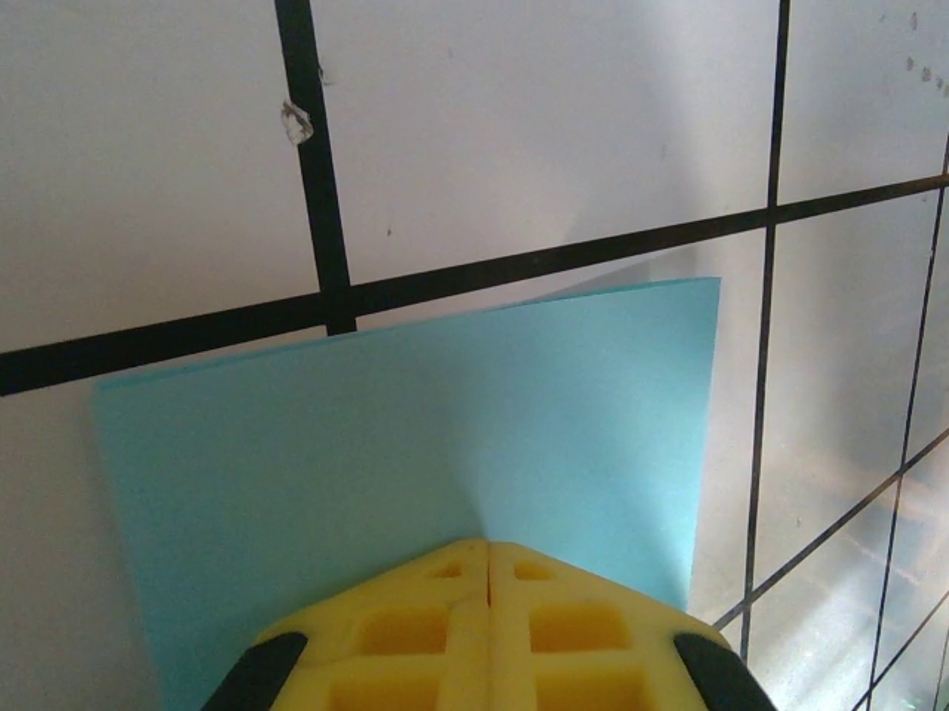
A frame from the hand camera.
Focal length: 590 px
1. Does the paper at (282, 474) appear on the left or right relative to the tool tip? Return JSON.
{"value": "left"}
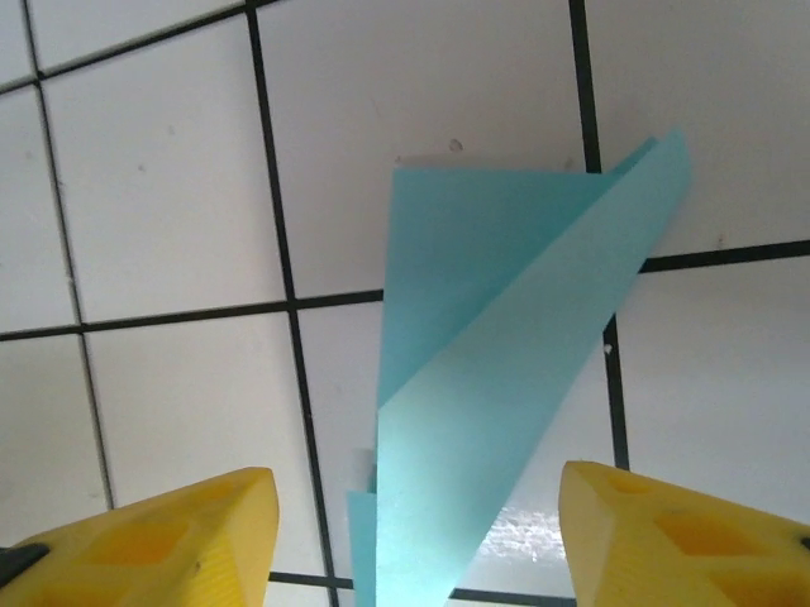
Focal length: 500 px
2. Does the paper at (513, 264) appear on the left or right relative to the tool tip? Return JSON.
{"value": "right"}
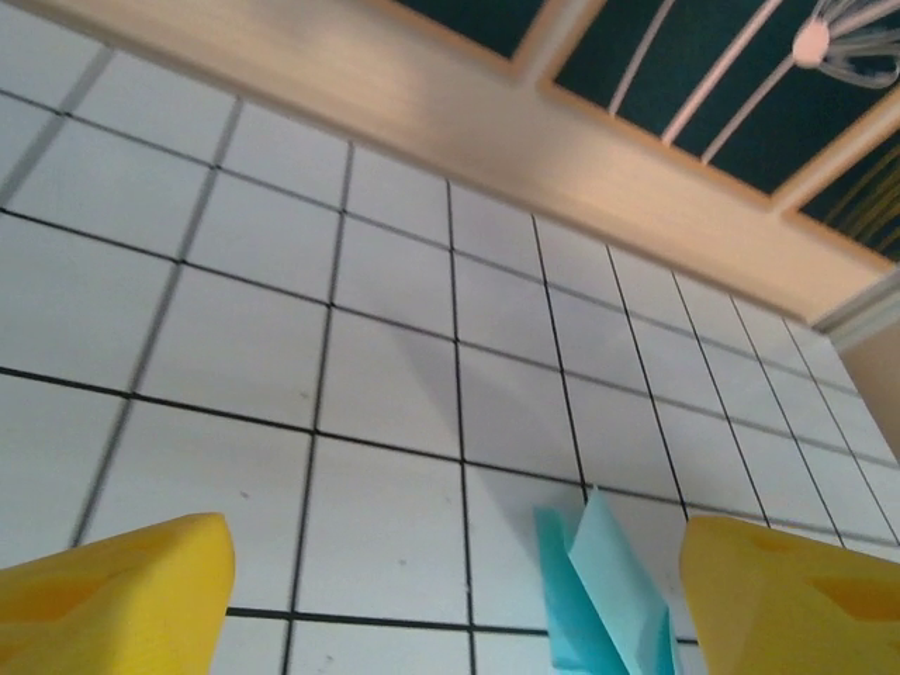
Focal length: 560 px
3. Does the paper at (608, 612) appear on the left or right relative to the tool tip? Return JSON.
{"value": "right"}
